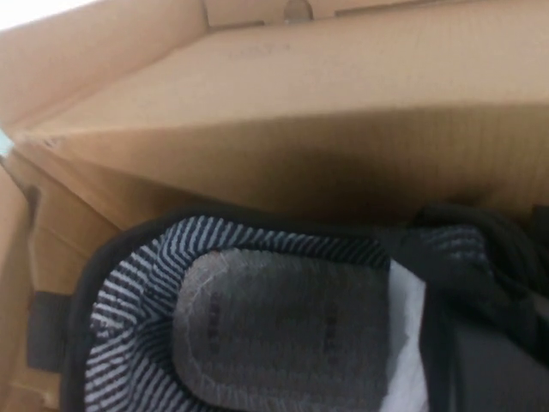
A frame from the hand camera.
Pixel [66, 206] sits 21.6 centimetres from the camera.
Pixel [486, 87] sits 14.8 centimetres from the camera.
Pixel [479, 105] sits 14.2 centimetres from the camera.
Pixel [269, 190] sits 18.7 centimetres from the camera.
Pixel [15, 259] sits 19.5 centimetres from the camera.
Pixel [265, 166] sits 17.9 centimetres from the camera.
